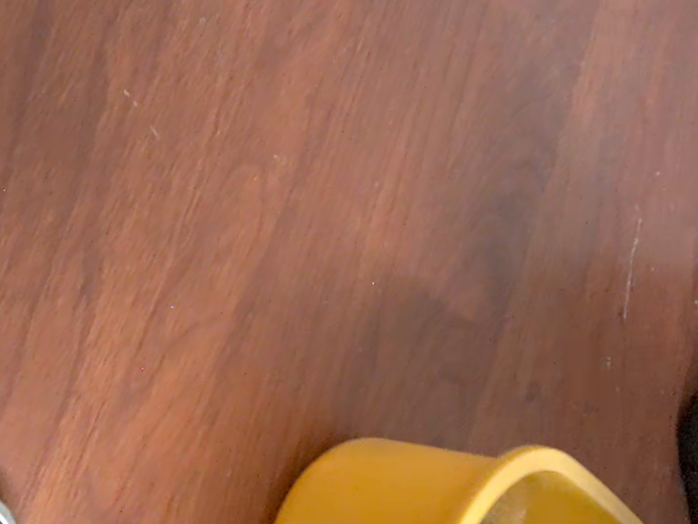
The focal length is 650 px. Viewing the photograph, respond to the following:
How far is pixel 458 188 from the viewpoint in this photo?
291 millimetres

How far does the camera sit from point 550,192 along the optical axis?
0.347 m

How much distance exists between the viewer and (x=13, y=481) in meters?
0.145

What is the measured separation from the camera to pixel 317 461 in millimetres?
215

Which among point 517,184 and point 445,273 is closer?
point 445,273

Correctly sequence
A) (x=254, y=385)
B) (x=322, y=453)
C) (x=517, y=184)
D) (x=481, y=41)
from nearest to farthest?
(x=254, y=385)
(x=322, y=453)
(x=481, y=41)
(x=517, y=184)

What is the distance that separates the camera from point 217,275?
0.638ft

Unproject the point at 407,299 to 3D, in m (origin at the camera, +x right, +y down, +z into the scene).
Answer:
(0.018, 0.014, 0.267)

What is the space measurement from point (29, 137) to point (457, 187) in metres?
0.184

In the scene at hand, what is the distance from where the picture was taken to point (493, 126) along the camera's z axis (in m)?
0.309

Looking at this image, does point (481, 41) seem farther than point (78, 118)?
Yes

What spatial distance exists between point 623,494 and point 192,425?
1.001 feet

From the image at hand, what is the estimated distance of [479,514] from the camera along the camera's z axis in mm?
177

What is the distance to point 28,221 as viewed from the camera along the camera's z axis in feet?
0.482

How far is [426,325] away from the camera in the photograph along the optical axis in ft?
0.908

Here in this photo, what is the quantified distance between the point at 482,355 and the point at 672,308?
196 mm

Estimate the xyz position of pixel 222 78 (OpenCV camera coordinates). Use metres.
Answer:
(-0.038, -0.051, 0.195)

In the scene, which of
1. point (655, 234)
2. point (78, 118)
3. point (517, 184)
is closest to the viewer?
point (78, 118)

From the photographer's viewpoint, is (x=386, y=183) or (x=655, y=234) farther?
(x=655, y=234)

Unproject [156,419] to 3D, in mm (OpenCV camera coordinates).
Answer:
(-54, 42, 179)

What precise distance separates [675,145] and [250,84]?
12.70 inches

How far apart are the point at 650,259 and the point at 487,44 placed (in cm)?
18.4

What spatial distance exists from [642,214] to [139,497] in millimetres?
333
